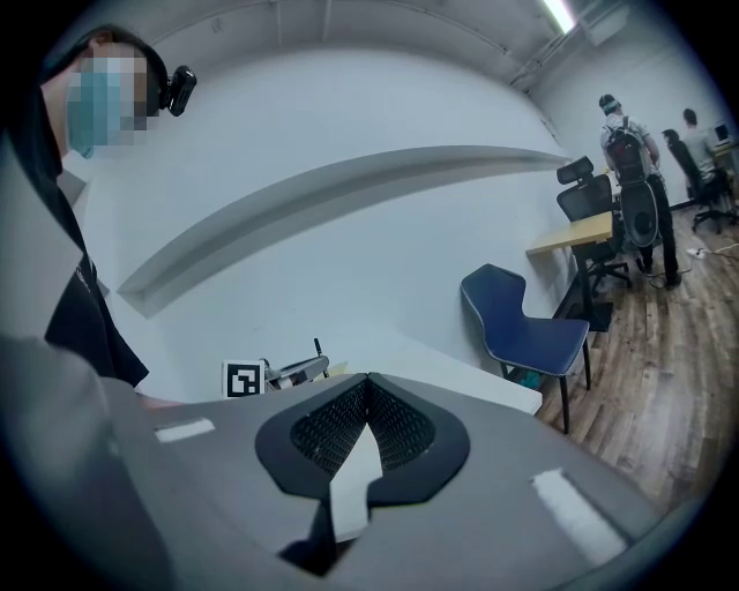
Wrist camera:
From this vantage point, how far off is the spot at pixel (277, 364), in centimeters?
63.7 cm
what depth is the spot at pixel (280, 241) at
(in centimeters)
67.0 cm
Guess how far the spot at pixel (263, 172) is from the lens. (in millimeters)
513 mm
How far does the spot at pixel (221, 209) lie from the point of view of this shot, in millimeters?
476 mm
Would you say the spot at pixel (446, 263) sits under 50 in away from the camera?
Yes
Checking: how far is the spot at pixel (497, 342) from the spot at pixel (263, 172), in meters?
1.242 m
